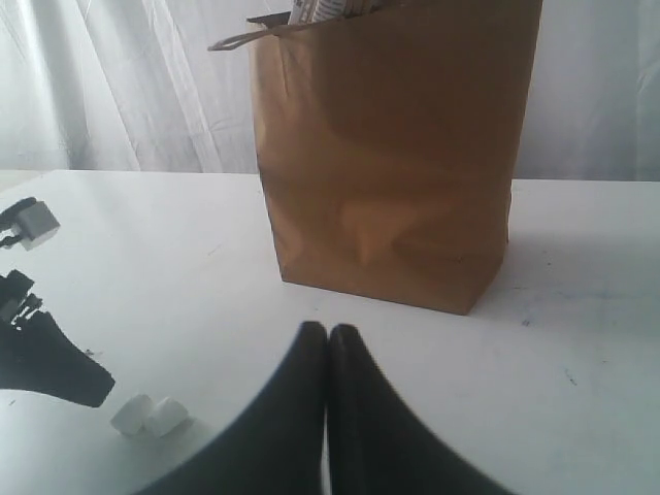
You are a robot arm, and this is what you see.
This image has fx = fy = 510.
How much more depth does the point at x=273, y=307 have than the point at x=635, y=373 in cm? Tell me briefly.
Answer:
About 16.5 cm.
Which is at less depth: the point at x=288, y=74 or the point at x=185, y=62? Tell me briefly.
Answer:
The point at x=288, y=74 is in front.
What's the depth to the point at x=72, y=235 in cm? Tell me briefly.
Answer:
Depth: 84.6 cm.
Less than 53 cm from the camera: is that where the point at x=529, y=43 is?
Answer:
Yes.
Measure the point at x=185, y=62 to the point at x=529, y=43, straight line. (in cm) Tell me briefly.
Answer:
Straight line: 86.5 cm.
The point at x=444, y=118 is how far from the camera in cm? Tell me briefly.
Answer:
Estimated at 40.0 cm.
